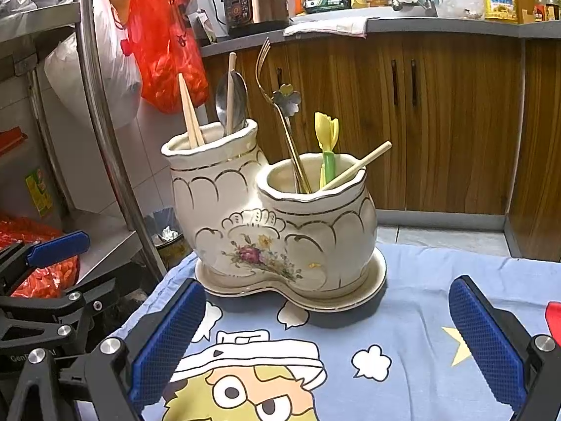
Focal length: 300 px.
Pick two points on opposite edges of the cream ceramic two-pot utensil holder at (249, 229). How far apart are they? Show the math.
Physical span: about 14.9 cm
Edge pixels: (255, 122), (295, 300)
Span in the image = sqrt((295 - 255)^2 + (300 - 122)^2) = 182 px
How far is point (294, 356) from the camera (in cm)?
21.5
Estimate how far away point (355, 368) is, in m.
0.200
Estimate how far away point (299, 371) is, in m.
0.202
